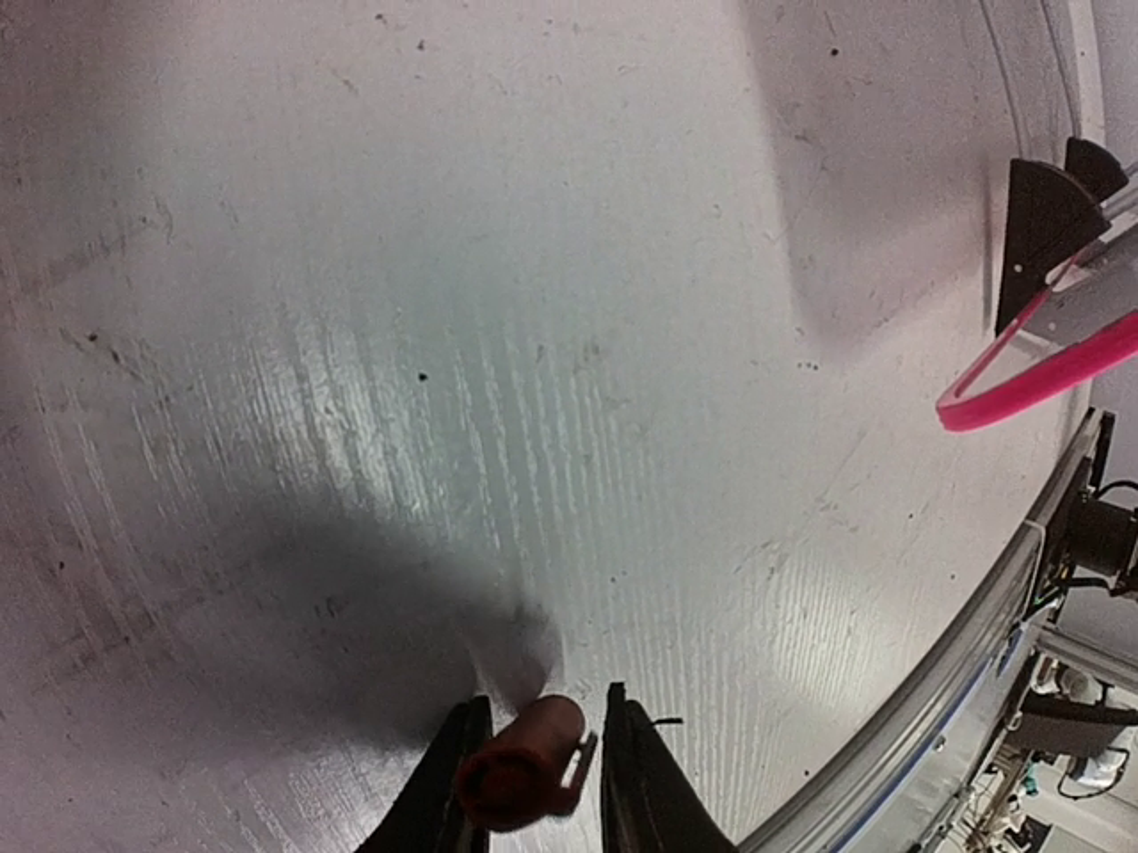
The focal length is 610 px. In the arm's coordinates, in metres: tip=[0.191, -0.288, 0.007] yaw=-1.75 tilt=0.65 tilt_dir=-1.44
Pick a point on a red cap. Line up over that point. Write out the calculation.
Red cap: pixel (516, 768)
Where the gripper would land: (555, 721)
Gap right in the picture ≈ -0.018 m
Gap up in the picture ≈ 0.015 m (as if seen from straight overhead; perspective puts the point's pixel below the landing spot)
Picture right, in the arm's axes = (cos(yaw), sin(yaw)) = (cos(-1.75), sin(-1.75)) = (-0.178, -0.984)
Picture up, in the arm's axes = (-sin(yaw), cos(yaw)) = (0.984, -0.178)
Move = gap right · picture right + gap up · picture up = -0.018 · (-0.178, -0.984) + 0.015 · (0.984, -0.178) = (0.018, 0.015) m
Target = tip + move = (0.191, -0.288) + (0.018, 0.015) = (0.209, -0.273) m
Length of the move = √(0.018² + 0.015²) = 0.023 m
Lined up before the move (within 0.02 m)? 0.023 ≥ 0.02, so no
